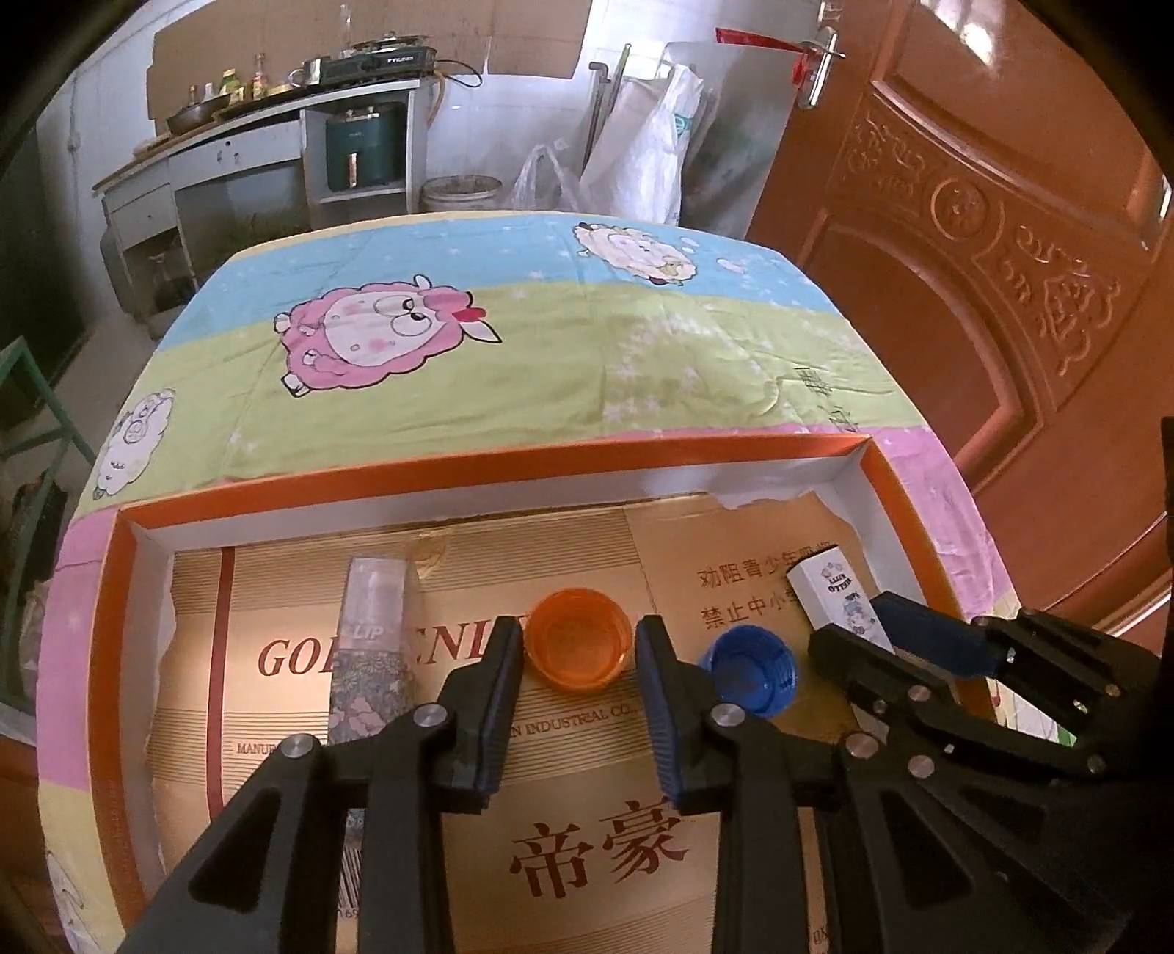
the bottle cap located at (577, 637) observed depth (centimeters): 12.3
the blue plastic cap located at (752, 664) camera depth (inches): 5.1
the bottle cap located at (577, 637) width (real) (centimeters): 3.0
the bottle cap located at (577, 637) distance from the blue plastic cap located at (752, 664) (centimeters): 5.6
